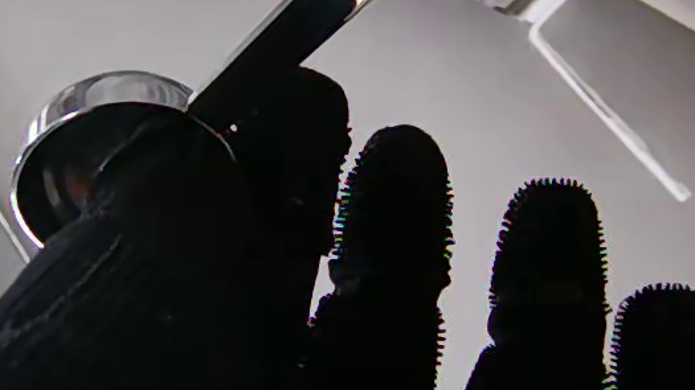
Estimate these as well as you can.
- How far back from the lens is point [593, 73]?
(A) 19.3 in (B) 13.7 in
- B
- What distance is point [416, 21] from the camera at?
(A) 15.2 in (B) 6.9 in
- A
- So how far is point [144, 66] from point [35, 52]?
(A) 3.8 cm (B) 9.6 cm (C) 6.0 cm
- B
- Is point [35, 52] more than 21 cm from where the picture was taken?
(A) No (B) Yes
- B
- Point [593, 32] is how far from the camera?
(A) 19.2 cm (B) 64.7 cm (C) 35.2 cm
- C
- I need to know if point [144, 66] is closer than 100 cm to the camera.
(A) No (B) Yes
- B
